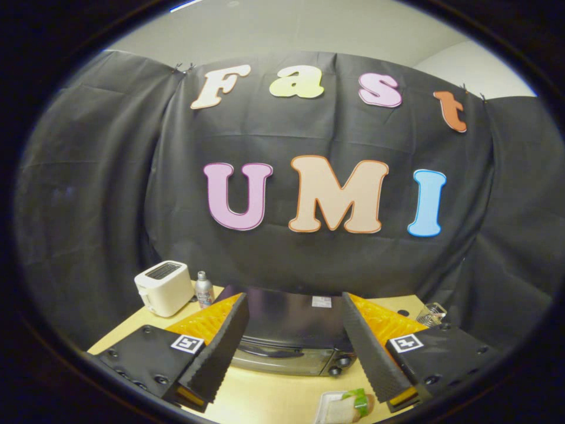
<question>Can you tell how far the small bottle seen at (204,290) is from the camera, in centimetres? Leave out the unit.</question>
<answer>57.1</answer>
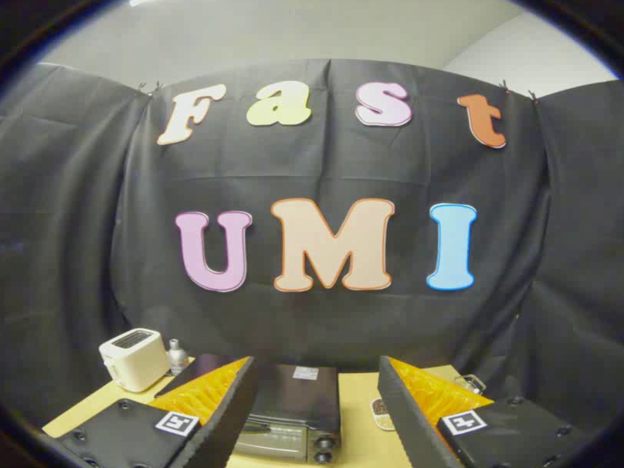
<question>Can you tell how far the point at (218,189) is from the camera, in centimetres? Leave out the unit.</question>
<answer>80.0</answer>
